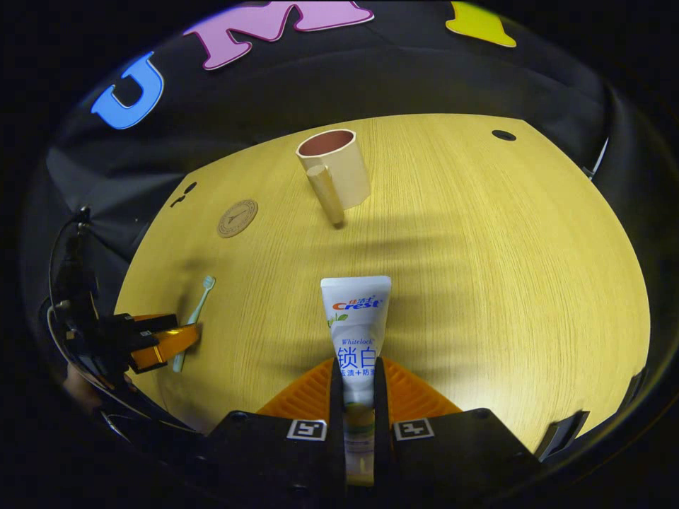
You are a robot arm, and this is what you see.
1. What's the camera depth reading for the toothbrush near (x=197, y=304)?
The picture puts the toothbrush near (x=197, y=304) at a depth of 0.295 meters.
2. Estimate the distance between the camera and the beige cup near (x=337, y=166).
The beige cup near (x=337, y=166) lies at roughly 0.238 meters from the camera.
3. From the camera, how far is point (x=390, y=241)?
The camera's distance to point (x=390, y=241) comes out to 0.252 meters.
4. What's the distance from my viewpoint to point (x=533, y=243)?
In camera coordinates, point (x=533, y=243) has a depth of 0.189 meters.
